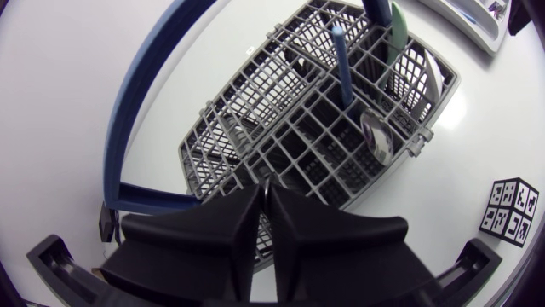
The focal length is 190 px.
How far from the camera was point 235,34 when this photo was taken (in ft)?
1.301

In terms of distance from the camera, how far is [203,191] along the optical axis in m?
0.164

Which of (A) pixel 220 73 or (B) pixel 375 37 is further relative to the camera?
(A) pixel 220 73

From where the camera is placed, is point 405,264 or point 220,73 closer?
point 405,264

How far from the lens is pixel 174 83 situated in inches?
19.74

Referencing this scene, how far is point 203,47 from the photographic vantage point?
46.4 cm

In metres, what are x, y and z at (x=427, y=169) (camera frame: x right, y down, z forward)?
(0.180, 0.033, 0.156)

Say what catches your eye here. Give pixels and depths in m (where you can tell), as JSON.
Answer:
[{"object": "thin blue handle", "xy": [341, 63], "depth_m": 0.065}, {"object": "shiny metal spoon", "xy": [375, 137], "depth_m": 0.085}, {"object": "blue hoop handle", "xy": [125, 119]}]

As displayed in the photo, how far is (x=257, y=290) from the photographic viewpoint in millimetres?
226

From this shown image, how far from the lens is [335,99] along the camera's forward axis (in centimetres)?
11.7

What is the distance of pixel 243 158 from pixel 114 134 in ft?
0.305

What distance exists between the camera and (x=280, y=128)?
131 mm

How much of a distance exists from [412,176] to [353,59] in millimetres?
149

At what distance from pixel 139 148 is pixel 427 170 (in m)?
0.725

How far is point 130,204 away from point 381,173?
14.9 cm

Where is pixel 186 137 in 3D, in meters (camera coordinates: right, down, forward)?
(-0.081, -0.002, 0.189)

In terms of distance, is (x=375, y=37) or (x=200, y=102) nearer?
(x=375, y=37)

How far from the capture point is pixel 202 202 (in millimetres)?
157
